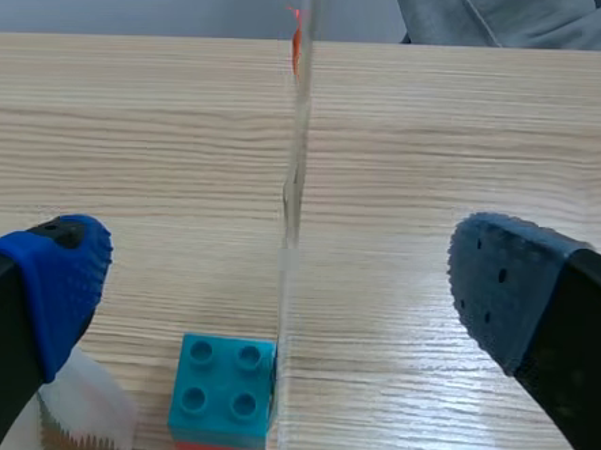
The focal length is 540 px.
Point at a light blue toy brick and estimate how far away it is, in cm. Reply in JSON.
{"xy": [223, 389], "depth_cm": 17.1}
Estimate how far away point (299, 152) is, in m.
0.29
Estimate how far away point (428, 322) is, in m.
0.23
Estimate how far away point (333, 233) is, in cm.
26.0
